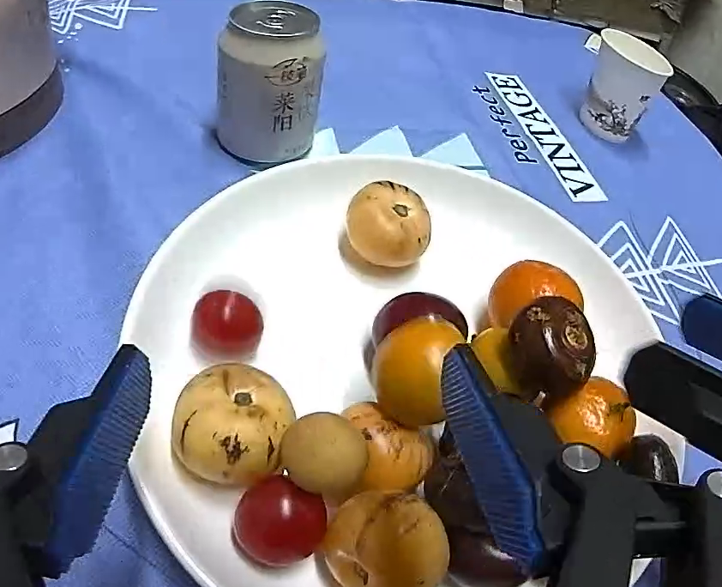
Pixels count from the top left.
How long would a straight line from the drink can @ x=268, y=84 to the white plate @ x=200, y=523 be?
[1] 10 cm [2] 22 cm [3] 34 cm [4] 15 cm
2
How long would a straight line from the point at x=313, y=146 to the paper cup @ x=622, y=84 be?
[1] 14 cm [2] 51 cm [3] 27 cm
3
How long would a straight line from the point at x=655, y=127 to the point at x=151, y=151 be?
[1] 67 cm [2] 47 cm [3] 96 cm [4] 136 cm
2
